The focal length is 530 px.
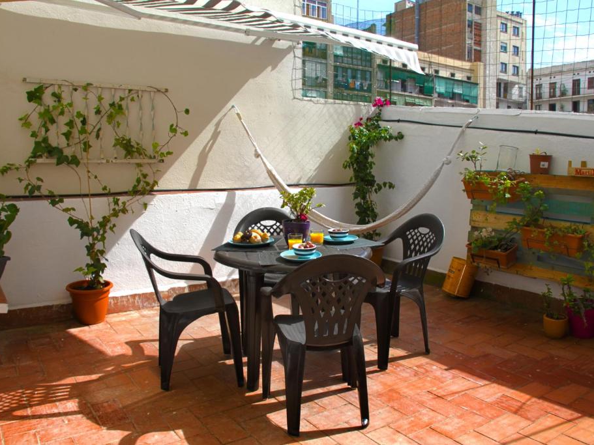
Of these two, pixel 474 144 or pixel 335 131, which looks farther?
pixel 335 131

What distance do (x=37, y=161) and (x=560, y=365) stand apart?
359 cm

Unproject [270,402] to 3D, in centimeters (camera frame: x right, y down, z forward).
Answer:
(-13, 88, 257)

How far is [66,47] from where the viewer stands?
372 cm

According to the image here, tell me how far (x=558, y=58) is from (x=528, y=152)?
3.38 feet

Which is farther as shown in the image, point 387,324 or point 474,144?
point 474,144

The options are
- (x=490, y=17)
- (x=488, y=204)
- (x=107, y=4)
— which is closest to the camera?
(x=107, y=4)

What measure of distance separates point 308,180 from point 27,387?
3001 mm

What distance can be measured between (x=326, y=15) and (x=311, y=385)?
14.3ft

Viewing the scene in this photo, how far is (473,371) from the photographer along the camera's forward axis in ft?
9.63

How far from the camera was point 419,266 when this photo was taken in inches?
133

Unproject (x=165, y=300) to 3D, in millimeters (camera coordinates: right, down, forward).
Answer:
(-1060, 628, 4294)

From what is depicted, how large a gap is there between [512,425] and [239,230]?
1993 millimetres

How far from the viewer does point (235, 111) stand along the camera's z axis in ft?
14.6

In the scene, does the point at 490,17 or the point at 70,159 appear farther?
the point at 490,17

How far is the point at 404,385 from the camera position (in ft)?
9.07

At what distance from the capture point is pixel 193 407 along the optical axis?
99.5 inches

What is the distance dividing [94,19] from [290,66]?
1.71 m

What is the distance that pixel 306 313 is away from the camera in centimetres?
224

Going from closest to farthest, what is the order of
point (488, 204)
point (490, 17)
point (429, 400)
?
point (429, 400) < point (488, 204) < point (490, 17)

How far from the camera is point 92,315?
3729 millimetres

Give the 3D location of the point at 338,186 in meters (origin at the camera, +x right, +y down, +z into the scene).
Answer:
(0.41, -0.36, 5.21)

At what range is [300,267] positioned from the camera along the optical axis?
2.17m
